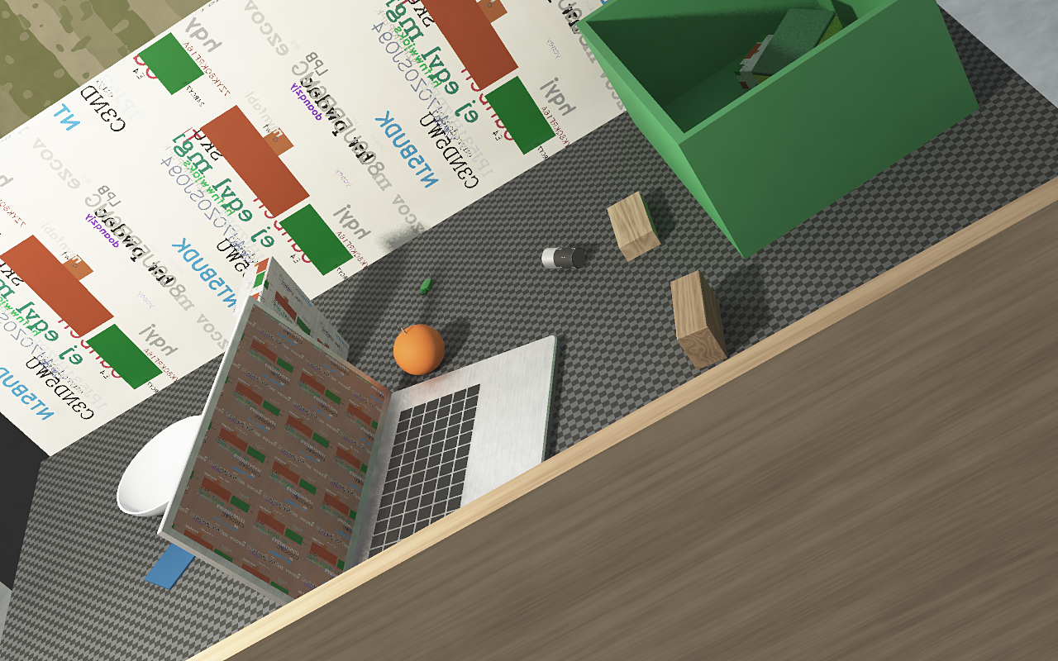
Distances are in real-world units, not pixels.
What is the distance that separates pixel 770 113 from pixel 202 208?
2.834ft

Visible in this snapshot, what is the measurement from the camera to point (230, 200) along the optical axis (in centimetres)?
187.4

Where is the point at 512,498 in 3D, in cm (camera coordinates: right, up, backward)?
(-1.1, -11.1, -88.2)

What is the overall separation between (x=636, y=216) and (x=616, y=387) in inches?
10.38

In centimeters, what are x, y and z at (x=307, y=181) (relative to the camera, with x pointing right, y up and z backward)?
(-31.2, 21.0, -187.6)

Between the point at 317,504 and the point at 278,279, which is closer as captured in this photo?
the point at 317,504

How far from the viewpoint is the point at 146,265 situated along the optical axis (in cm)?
191.0

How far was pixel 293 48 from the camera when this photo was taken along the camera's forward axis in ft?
5.791

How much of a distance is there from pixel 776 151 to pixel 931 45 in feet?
0.633

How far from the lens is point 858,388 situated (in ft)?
2.866

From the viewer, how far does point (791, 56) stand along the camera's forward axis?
1.605 meters

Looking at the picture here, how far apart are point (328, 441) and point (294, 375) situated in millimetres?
87

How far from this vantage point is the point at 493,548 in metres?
0.902

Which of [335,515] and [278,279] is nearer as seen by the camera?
[335,515]

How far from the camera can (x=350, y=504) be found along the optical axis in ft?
4.857

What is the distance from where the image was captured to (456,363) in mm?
1623

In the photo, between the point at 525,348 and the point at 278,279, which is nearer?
the point at 525,348

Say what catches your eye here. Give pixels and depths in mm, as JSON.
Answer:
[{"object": "block", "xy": [698, 320], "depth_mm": 1360}, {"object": "tile", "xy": [169, 567], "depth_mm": 1630}]
